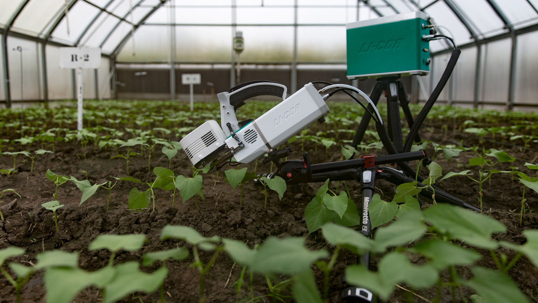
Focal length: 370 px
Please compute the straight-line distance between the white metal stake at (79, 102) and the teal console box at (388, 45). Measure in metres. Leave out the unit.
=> 1.92
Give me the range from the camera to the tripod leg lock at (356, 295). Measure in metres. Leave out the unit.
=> 0.72
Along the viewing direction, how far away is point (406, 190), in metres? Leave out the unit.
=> 0.94
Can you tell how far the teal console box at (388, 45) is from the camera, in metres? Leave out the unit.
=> 1.28
